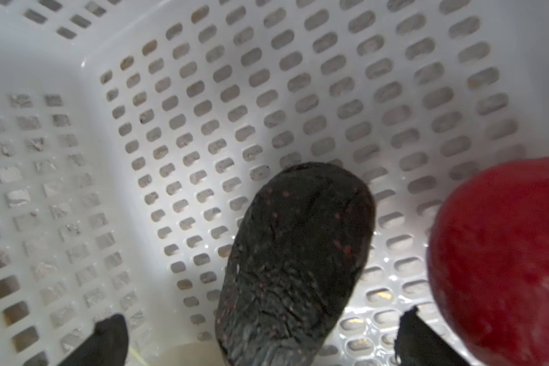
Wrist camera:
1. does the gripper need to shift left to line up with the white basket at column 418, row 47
no
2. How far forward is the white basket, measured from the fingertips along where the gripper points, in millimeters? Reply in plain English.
The approach depth from the fingertips to the white basket is about 59mm.
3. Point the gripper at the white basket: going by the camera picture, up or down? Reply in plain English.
To face the white basket head-on, the arm should shift in its camera frame up.
